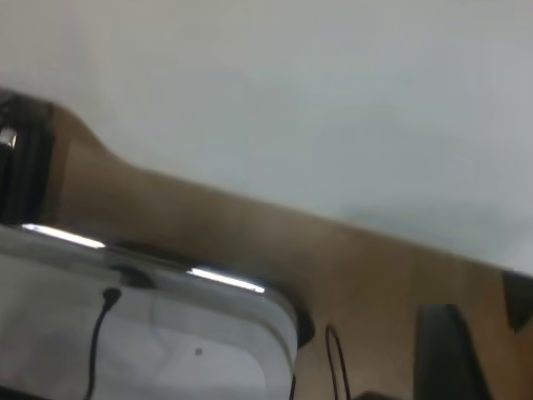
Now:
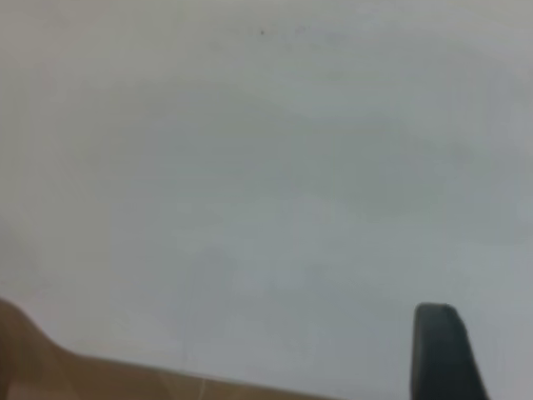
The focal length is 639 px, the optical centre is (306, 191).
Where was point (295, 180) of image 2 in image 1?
[376, 3]
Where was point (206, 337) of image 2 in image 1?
[270, 169]
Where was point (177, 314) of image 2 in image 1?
[241, 142]
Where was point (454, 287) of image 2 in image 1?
out of view
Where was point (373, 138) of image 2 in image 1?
out of view
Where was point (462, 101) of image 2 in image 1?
out of view
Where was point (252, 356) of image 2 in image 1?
[314, 192]
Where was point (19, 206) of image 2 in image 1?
[76, 10]
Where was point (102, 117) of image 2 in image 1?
out of view
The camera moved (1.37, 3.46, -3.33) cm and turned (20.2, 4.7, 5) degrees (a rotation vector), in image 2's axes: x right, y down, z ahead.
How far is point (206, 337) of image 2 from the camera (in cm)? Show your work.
Match in image 1: (270, 169)
Lens distortion: small
With the camera's turn undone = (270, 169) rotated by (-20.2, -4.7, -5) degrees = (222, 408)
Disparity in y = 408 − 337 = 71 px
Pixels from centre = 408 − 191 = 217 px
Depth = (focal length × move down − pixels from centre × move ahead) / disparity = (639 × 3.46 − 217 × (-3.33)) / 71 = (2210.94 − (-722.61)) / 71 = 2933.55 / 71 = 41.3 cm
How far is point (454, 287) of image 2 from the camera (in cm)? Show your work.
Match in image 1: out of view, so can't triangulate
Estimated depth ≈ 42.5 cm
